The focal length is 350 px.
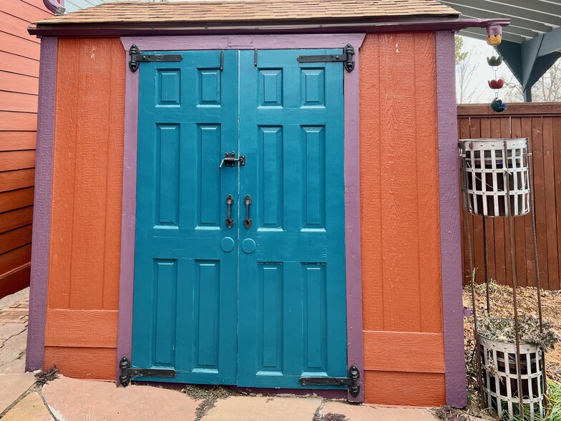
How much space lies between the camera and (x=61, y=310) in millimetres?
2545

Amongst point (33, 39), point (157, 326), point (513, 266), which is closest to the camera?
point (513, 266)

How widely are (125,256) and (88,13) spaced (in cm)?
185

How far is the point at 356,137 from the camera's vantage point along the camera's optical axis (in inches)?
97.7

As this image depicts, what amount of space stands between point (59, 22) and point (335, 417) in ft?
10.8

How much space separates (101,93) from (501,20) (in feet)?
9.46

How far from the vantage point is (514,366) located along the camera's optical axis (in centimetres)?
221

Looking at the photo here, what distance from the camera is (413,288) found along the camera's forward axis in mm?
2424

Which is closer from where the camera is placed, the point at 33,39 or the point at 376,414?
the point at 376,414

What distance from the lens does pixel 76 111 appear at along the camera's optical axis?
8.57 ft

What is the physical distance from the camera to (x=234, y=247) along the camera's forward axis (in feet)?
8.18

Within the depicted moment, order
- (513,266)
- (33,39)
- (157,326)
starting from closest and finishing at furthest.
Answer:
(513,266) → (157,326) → (33,39)

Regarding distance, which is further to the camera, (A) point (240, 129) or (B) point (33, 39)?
(B) point (33, 39)

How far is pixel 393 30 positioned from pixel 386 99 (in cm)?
49

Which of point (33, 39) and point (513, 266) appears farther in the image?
point (33, 39)

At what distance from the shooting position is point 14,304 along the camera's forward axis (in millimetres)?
3859

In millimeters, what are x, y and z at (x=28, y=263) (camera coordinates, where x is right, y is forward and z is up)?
(-3247, 4547, -677)

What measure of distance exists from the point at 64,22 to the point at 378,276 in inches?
113

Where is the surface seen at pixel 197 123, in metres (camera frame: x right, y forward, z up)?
(-0.60, 2.55, 0.63)

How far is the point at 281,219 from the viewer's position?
251cm

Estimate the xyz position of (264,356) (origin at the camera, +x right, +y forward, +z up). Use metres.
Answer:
(-0.11, 2.46, -1.01)

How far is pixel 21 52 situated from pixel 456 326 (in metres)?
5.59

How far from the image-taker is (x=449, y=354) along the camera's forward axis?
2.36 m
